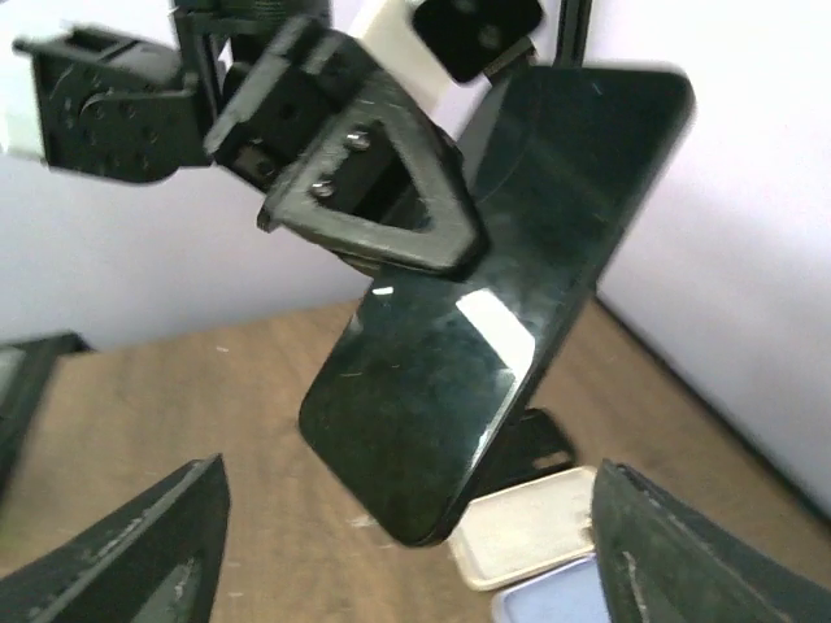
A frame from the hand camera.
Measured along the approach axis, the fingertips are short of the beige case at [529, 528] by 246 millimeters.
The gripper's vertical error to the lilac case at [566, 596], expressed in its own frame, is 296 millimeters down.
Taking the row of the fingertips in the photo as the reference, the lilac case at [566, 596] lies below it.
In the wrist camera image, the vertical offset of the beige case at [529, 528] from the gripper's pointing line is 285 millimeters down.
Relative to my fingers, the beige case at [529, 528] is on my right.
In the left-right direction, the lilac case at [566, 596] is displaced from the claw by 116 millimeters to the right.
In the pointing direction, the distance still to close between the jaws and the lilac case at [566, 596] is 191 millimeters.
